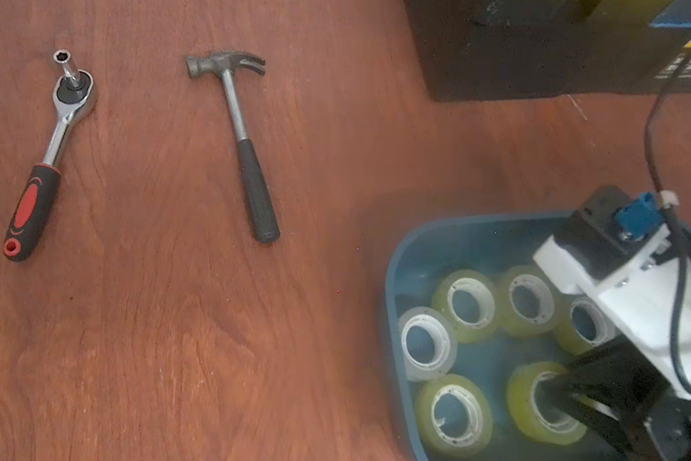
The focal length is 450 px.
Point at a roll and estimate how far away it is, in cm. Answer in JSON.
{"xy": [453, 440], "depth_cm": 29.9}
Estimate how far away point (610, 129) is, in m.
0.433
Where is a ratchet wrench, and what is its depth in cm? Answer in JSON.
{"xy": [73, 89], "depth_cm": 35.4}
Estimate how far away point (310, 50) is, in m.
0.420
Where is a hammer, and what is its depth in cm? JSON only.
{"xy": [223, 61], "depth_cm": 38.4}
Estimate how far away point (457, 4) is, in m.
0.331
